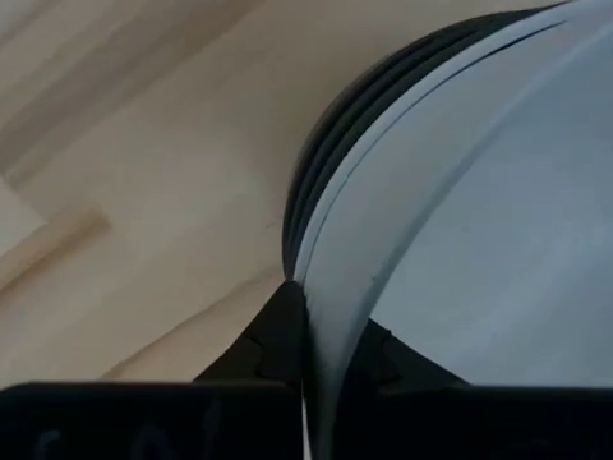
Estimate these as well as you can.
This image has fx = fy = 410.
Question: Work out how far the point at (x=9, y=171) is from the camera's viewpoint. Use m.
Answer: 0.187 m

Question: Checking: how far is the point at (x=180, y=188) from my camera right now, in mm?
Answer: 207 mm

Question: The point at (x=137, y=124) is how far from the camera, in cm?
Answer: 19.1 cm

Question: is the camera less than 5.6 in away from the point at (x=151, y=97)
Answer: no

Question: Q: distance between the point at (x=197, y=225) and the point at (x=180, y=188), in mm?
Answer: 22 mm

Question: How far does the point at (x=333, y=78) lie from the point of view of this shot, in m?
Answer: 0.202 m

